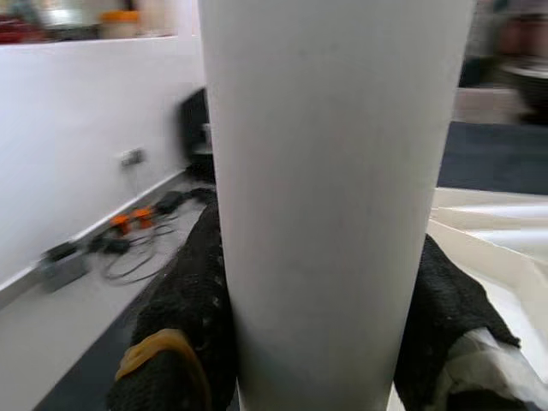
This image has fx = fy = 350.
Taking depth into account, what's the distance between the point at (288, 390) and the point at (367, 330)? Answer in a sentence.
Taking depth into account, the point at (288, 390) and the point at (367, 330) are 0.019 metres apart.
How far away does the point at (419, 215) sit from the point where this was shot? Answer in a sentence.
The distance between the lens and the point at (419, 215) is 0.058 metres.
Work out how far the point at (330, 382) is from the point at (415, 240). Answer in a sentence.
distance from the point at (330, 382) to the point at (415, 240) is roughly 0.029 metres
